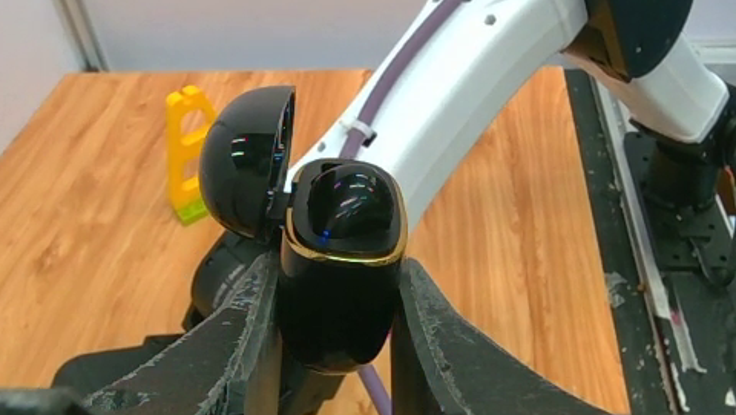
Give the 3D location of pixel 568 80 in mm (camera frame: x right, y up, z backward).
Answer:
(256, 164, -854)

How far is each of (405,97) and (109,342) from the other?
1.362 ft

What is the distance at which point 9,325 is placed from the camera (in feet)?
2.03

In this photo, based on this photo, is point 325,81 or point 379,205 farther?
point 325,81

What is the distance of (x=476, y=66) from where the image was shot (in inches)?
12.25

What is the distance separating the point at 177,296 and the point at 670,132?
0.46 metres

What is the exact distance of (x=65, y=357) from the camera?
0.59m

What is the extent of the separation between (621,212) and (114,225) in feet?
1.75

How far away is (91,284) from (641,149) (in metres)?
0.60

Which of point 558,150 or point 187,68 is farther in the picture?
point 187,68

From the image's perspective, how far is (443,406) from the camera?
0.241 feet

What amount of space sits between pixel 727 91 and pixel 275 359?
1.854 feet

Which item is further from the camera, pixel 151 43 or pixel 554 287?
pixel 151 43

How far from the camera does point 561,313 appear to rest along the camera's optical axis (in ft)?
1.93

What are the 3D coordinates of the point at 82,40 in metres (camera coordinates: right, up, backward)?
(-0.427, 0.250, -0.965)

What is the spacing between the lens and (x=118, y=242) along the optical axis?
0.69m

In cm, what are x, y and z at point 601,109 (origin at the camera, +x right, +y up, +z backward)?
(28.0, 11.8, -80.2)

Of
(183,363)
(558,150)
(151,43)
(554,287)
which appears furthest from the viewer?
(151,43)

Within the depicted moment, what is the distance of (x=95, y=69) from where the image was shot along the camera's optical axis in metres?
1.00

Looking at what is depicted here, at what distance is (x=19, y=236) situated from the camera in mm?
710

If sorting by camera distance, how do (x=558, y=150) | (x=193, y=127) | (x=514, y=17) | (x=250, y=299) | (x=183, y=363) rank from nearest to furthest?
1. (x=183, y=363)
2. (x=250, y=299)
3. (x=514, y=17)
4. (x=193, y=127)
5. (x=558, y=150)

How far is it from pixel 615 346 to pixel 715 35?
1.758ft

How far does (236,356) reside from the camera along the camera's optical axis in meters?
0.09
